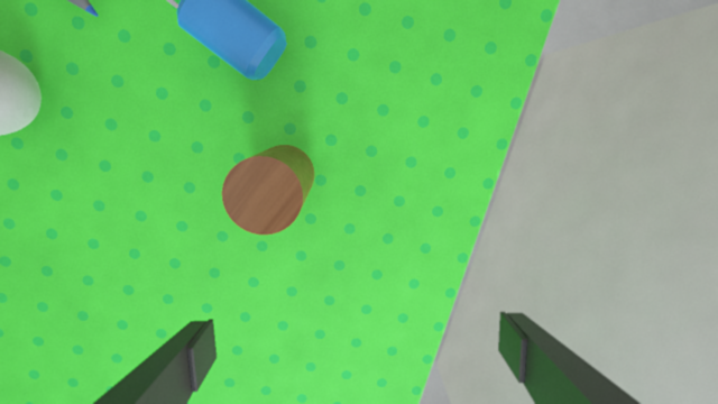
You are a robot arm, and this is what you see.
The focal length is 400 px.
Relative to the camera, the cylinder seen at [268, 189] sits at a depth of 5.5 inches.
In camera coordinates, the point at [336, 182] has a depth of 7.7 inches.
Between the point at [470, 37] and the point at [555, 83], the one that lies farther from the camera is the point at [555, 83].
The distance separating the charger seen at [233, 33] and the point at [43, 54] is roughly 3.9 inches.
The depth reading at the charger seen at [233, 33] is 6.0 inches.
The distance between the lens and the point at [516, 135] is 32.8 inches.
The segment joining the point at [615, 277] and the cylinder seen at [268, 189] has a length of 18.8 inches.
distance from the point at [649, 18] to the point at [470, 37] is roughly 33.5 inches
